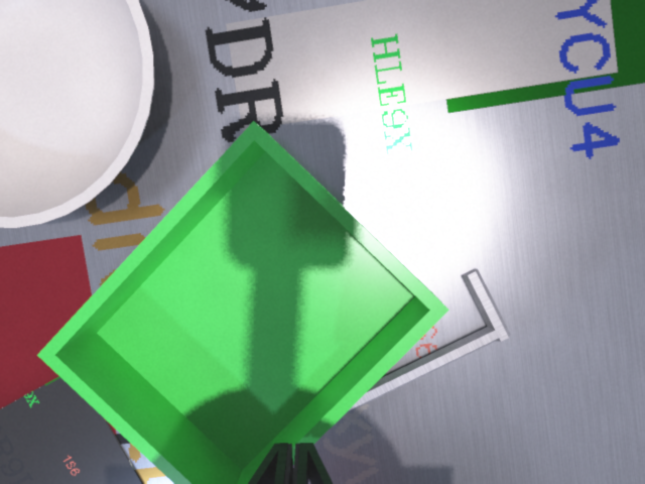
Input: What depth does the camera see the bowl near (69, 102) at, in cm? Round it.
Output: 17
Input: Where along the depth axis is pixel (94, 342), counting from the camera, in cm? Round it.
Output: 17
Input: distance from camera to the tray near (242, 321), in cm? Round it.
Output: 18
Input: What depth would a depth sensor at the camera report for pixel (31, 439), in cm? Round it.
Output: 18
Input: What's the camera depth reading for pixel (315, 366), in cm? Round it.
Output: 18
